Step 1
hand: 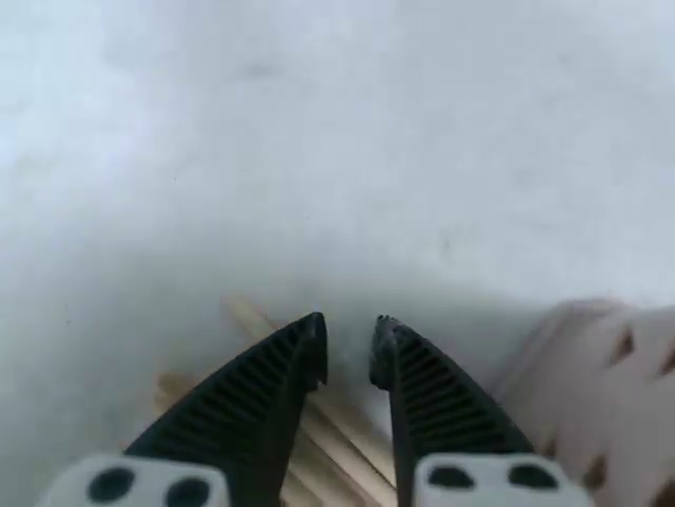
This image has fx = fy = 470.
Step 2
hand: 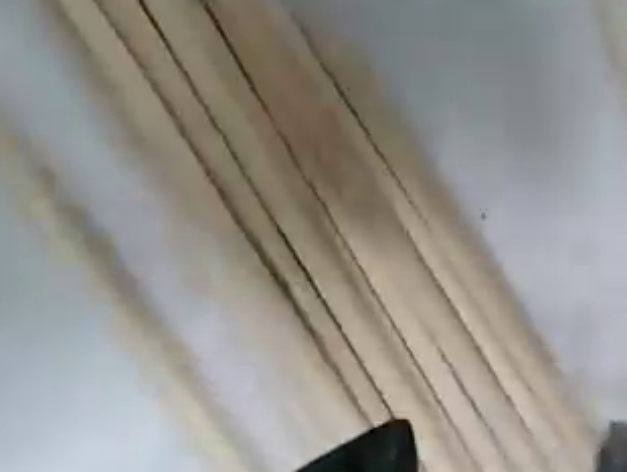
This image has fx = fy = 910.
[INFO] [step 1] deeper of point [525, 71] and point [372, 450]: point [525, 71]
